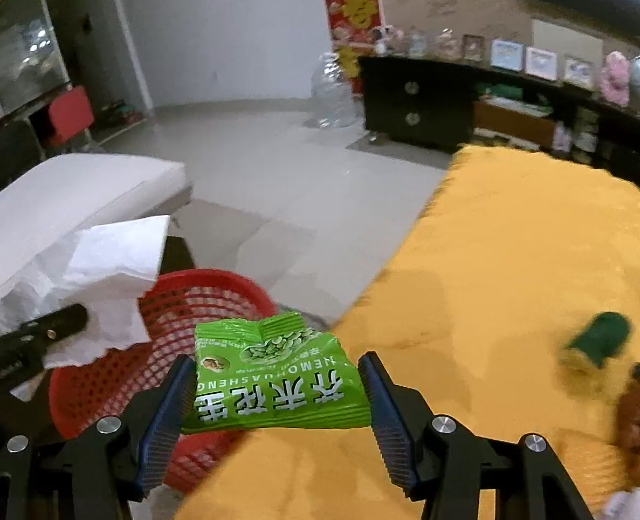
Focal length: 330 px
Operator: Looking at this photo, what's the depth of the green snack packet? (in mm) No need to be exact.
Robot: around 116 millimetres
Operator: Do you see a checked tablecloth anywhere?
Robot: no
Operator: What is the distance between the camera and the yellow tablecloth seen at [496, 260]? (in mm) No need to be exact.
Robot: around 293 millimetres
